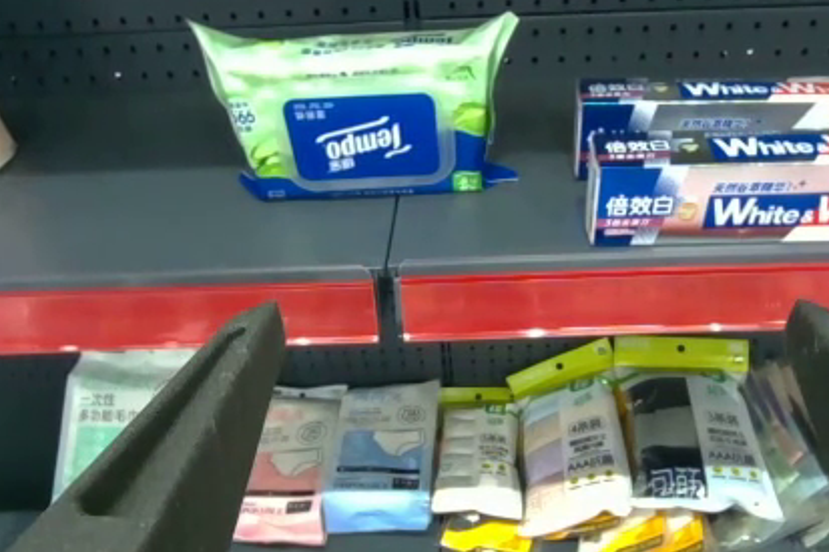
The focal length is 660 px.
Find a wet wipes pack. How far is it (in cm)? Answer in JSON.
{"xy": [358, 109], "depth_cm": 40.3}
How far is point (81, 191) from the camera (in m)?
0.477
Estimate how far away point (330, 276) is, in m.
0.389
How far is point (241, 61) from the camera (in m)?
0.388
